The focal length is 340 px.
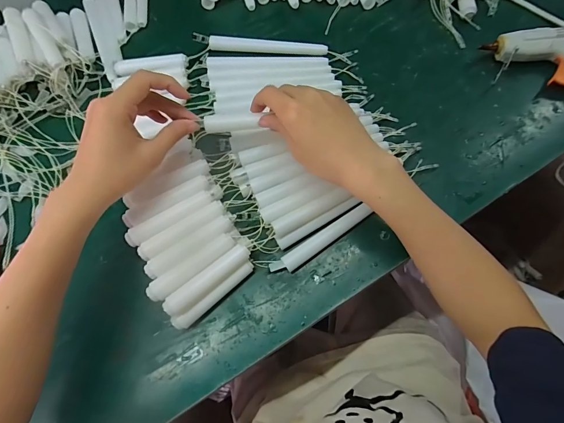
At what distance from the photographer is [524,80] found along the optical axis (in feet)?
1.20

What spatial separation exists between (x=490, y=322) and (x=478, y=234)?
0.92 metres

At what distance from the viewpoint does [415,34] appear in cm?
41.0

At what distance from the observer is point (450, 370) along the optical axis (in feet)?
1.62

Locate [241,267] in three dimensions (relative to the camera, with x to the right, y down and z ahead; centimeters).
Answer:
(-3.8, 5.5, 33.1)

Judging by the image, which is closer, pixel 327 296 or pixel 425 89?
pixel 327 296

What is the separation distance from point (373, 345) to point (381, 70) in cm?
39.2

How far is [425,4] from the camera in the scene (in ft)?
1.39

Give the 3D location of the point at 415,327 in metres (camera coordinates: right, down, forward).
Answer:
(0.218, 0.190, 0.530)

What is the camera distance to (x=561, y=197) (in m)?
0.76

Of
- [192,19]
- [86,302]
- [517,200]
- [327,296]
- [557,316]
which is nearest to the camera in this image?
[327,296]

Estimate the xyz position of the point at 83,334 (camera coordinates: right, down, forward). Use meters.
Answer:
(-0.197, 0.123, 0.357)

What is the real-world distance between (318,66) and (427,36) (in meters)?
0.14

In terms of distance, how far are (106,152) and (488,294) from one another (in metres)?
0.33

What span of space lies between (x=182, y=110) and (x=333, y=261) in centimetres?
20.8

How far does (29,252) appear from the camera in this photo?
27.5 cm

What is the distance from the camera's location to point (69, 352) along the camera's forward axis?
354 mm

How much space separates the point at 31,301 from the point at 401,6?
50.8cm

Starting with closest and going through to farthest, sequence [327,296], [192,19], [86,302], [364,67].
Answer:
[327,296]
[86,302]
[364,67]
[192,19]

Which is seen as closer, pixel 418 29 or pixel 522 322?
pixel 522 322

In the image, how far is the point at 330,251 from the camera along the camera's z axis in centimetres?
33.7

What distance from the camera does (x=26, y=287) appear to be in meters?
0.27

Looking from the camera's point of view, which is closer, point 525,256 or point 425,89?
point 425,89
